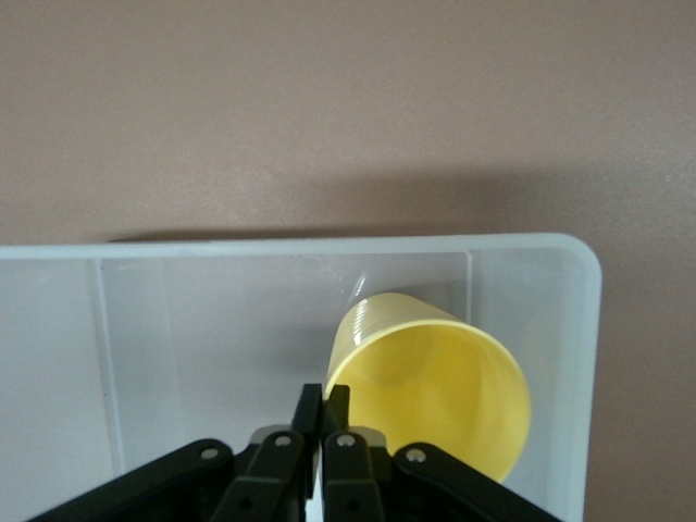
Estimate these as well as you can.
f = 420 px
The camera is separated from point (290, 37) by 21.5 centimetres.
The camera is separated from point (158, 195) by 22.9 centimetres.
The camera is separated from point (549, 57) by 21.0 centimetres.
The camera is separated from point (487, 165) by 21.8 centimetres.
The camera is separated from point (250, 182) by 22.5 centimetres.
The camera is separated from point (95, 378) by 24.3 centimetres.
